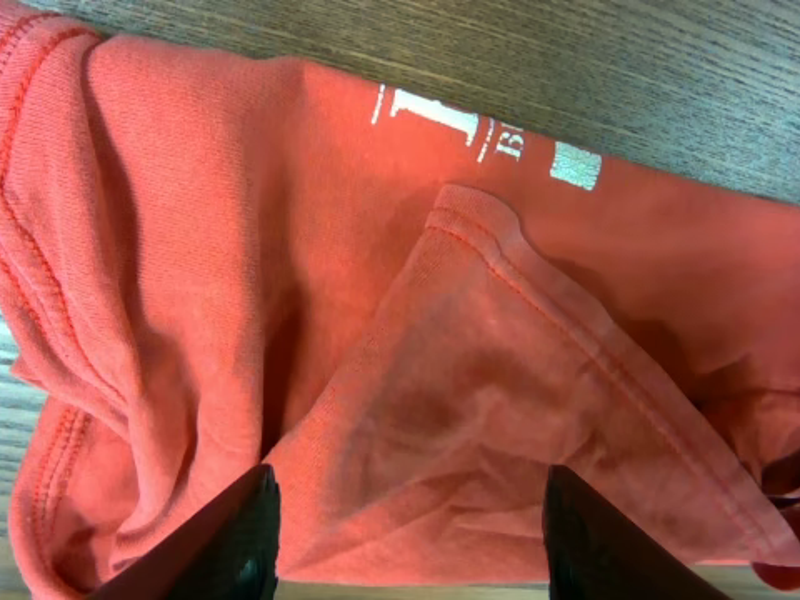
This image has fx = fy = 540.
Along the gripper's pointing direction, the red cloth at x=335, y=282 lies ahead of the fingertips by 66 mm.
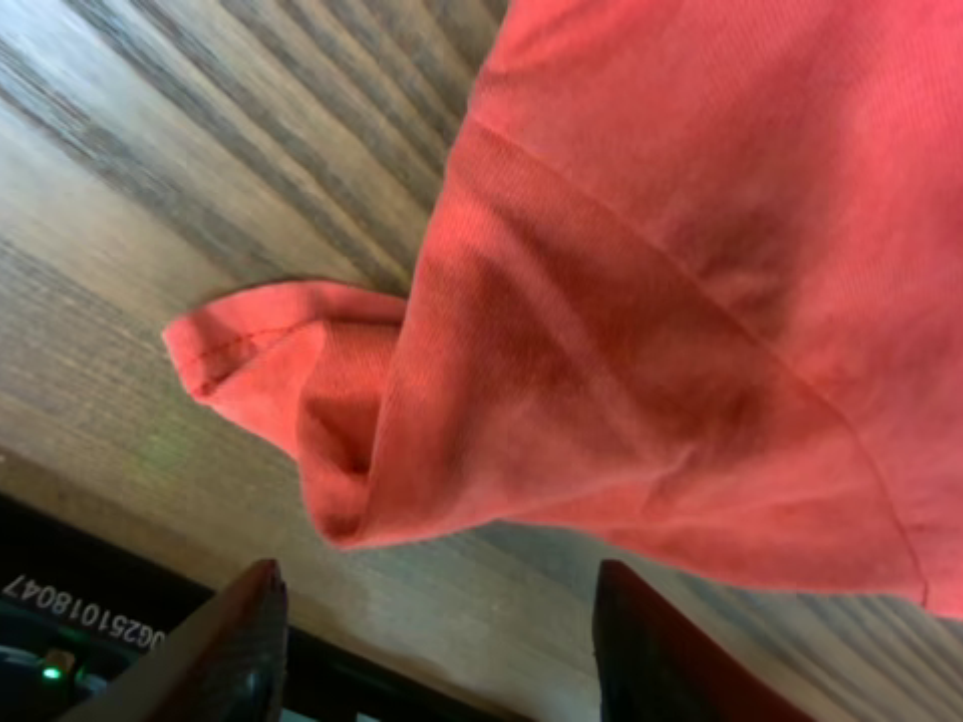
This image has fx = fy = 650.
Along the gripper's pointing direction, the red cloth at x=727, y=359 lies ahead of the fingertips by 36 mm.
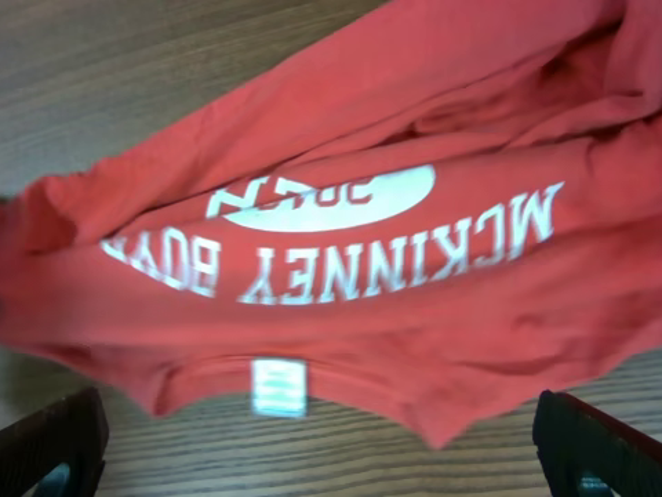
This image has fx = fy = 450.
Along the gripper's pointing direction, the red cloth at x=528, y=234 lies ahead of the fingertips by 174 mm.
